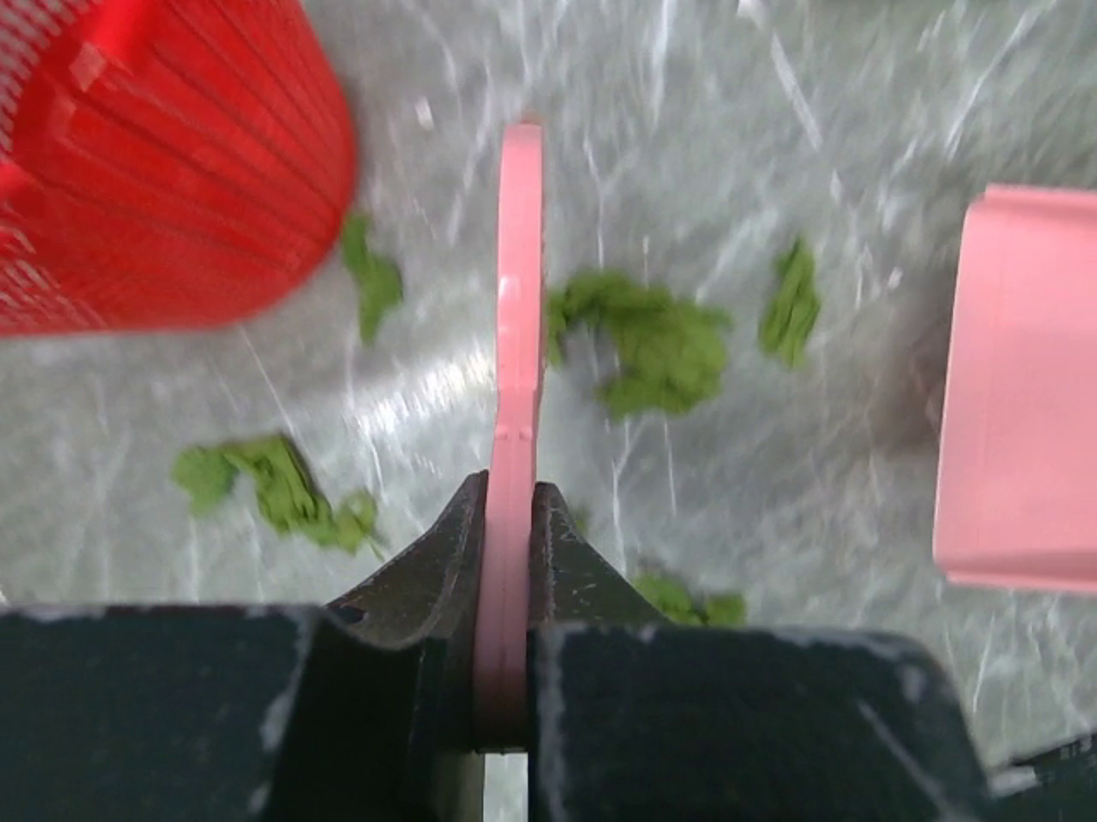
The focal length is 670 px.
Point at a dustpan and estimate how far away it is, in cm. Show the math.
Location: (1015, 526)
Endpoints: (1015, 187), (1015, 586)
Size in pixels = 586 − 187 = 399 px
True size ≈ 14.4 cm
Depth = focal length × true size / size in pixels = 670 × 14.4 / 399 = 24.2 cm
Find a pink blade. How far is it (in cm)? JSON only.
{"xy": [504, 572], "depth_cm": 9.4}
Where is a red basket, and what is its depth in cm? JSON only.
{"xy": [177, 136], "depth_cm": 18.4}
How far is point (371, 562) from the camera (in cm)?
36.0
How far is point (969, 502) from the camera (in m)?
0.25
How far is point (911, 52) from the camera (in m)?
0.34
